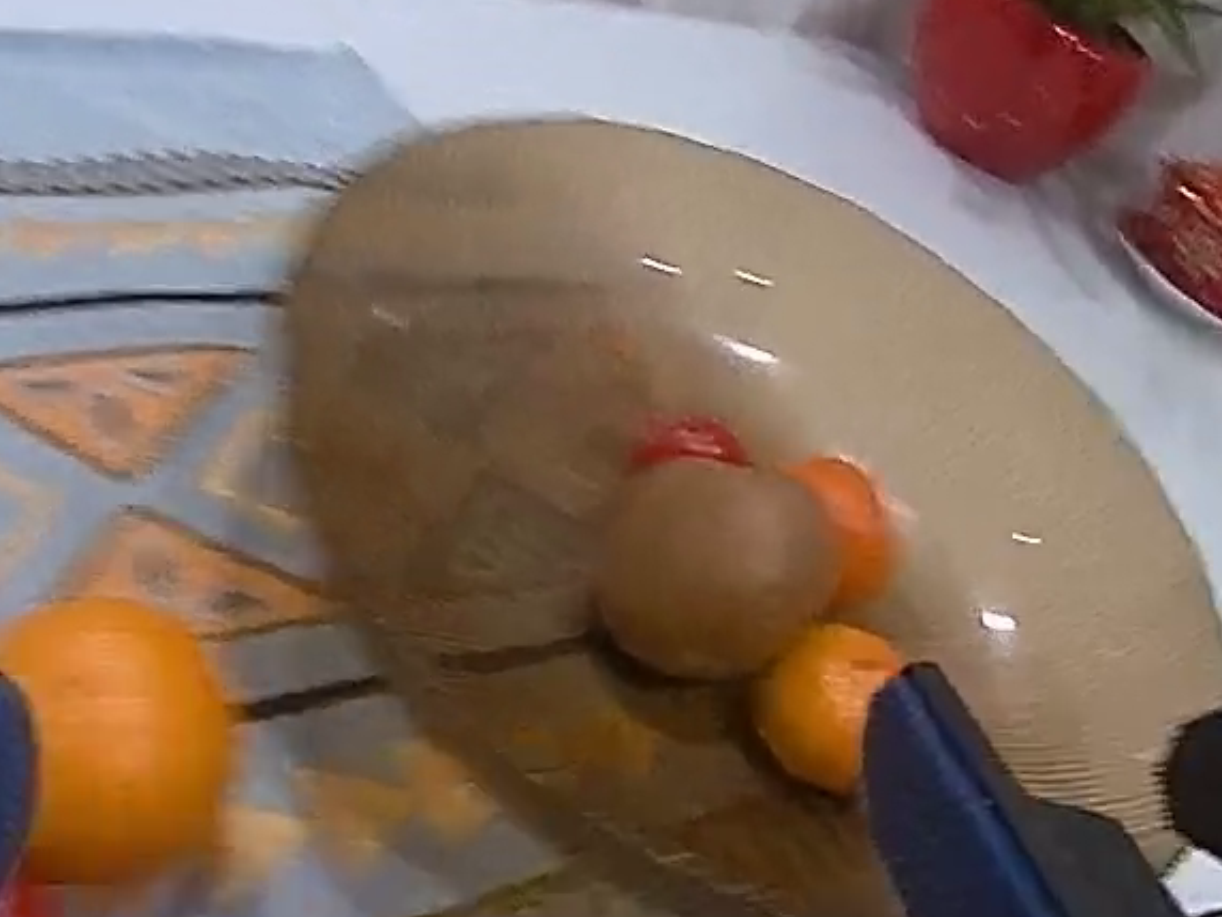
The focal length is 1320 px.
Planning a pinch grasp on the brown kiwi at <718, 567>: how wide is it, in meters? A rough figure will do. Around 0.06 meters, I'd say.
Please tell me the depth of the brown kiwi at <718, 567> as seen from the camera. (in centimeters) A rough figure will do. It's 31 centimeters away.
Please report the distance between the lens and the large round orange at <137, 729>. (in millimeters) It's 225 millimeters away.
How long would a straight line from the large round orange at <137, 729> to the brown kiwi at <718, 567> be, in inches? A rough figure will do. approx 6 inches
